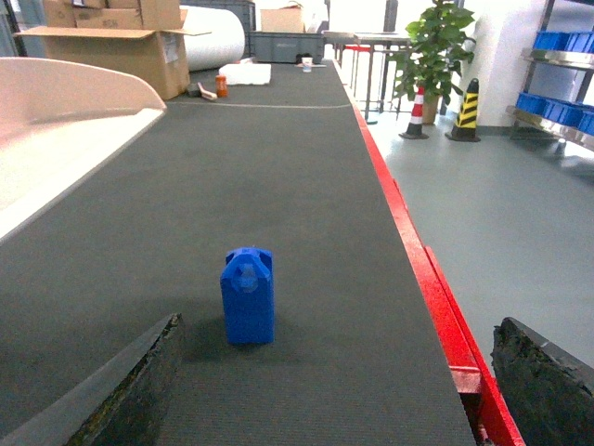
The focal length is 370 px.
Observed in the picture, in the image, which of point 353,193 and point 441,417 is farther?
point 353,193

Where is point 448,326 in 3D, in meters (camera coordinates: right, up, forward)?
(0.154, -0.100, 0.394)

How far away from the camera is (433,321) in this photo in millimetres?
401

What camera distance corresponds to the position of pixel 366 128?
115.3 centimetres

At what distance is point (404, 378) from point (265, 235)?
30.2cm

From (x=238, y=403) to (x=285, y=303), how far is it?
13.1cm

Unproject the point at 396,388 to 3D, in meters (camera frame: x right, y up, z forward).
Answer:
(0.082, -0.138, 0.327)

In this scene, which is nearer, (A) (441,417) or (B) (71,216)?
(A) (441,417)

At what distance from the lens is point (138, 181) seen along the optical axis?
749 mm

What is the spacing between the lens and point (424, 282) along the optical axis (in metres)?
0.464

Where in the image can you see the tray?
(65, 131)

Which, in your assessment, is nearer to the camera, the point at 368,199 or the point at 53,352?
the point at 53,352

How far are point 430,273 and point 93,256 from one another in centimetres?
45.2

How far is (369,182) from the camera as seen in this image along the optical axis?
2.517 feet

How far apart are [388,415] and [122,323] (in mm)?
283

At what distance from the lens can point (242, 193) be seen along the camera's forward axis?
710 millimetres

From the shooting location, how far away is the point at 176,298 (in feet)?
1.407

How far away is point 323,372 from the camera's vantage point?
1.123ft
